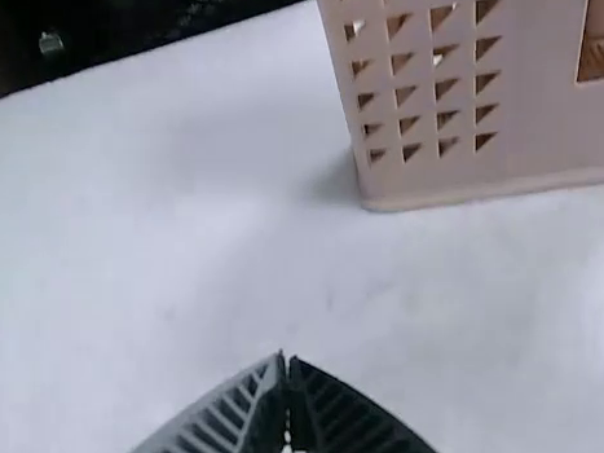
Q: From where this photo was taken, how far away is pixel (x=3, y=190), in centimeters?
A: 36.7
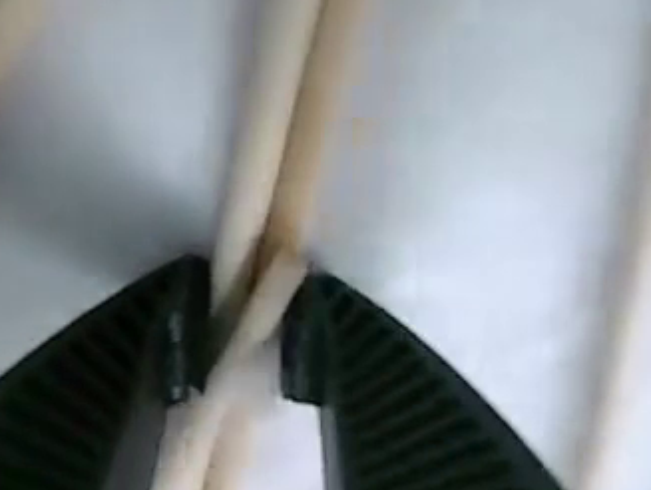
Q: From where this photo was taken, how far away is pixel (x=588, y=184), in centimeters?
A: 14.5
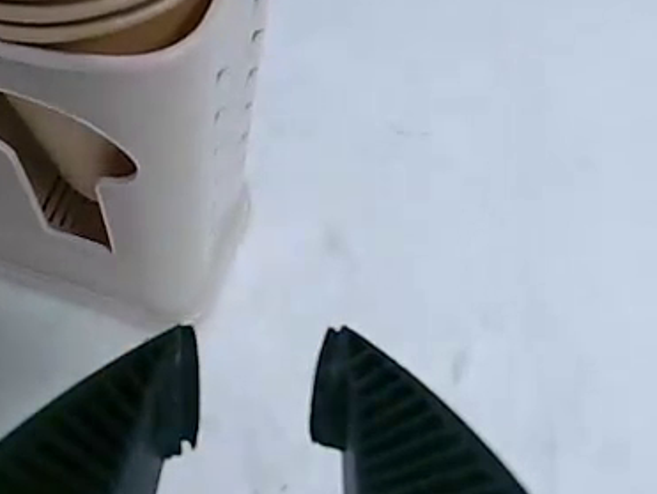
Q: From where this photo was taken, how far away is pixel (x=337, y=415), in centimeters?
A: 12.5
